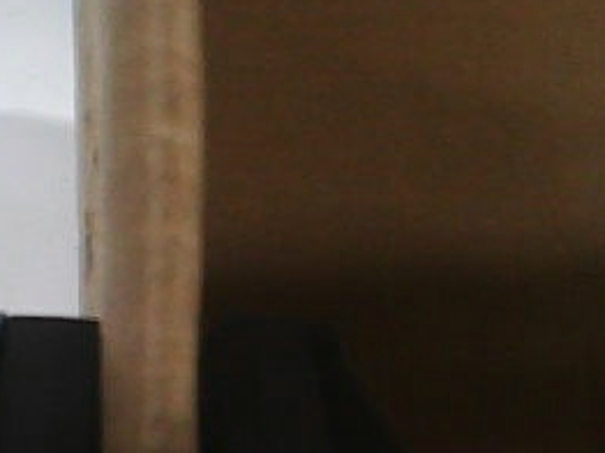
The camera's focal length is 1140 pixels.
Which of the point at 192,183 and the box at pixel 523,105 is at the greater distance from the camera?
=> the box at pixel 523,105
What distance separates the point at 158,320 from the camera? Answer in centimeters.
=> roughly 8.6 centimeters
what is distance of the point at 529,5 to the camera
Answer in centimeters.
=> roughly 36.2 centimeters
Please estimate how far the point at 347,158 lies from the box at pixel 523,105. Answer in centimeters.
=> roughly 5.5 centimeters
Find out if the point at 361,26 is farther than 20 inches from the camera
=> nope
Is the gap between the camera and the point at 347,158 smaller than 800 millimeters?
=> yep
